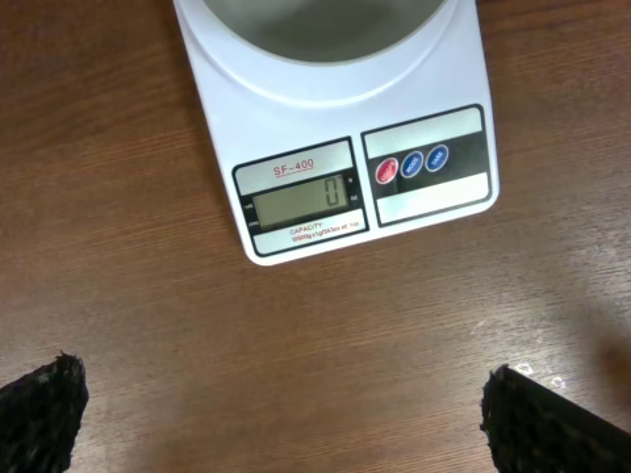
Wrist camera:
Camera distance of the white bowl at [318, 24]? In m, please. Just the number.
0.204
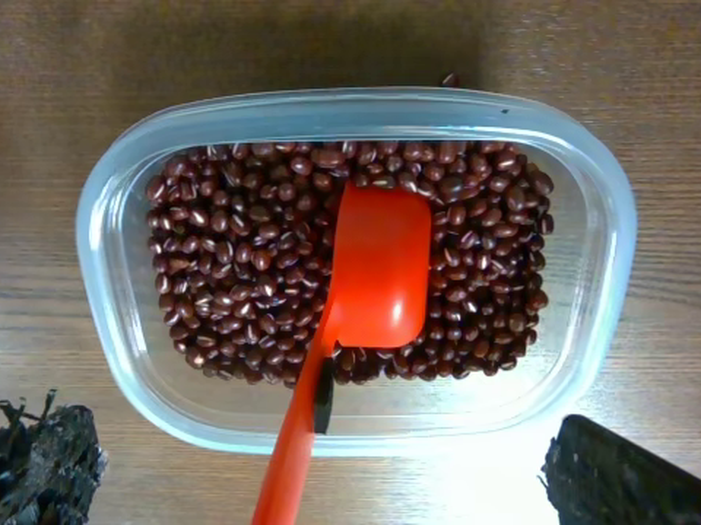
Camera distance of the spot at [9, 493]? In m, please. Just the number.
0.067
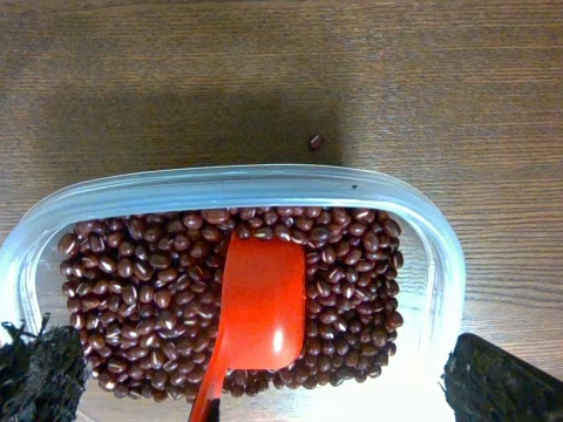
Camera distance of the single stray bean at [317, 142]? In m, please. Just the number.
0.187
